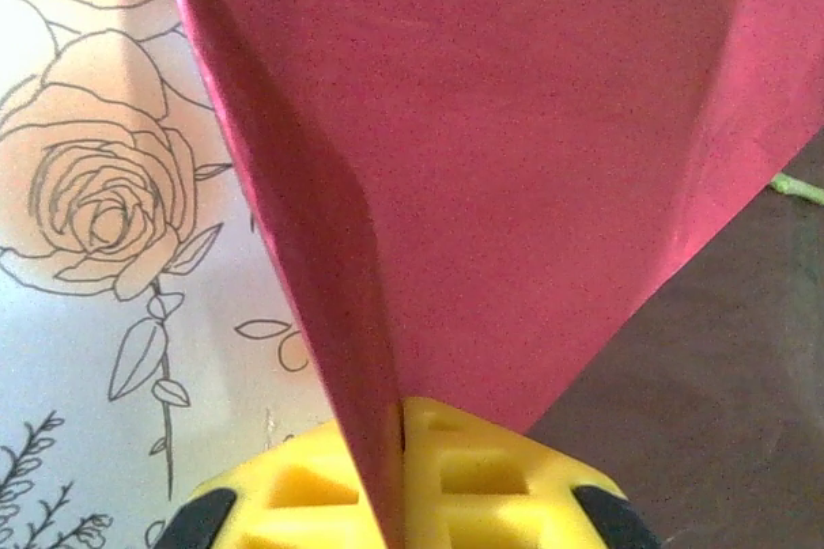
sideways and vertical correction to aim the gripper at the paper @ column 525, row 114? Right by 25 mm, then up by 47 mm
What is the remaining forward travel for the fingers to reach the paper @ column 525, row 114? About 33 mm
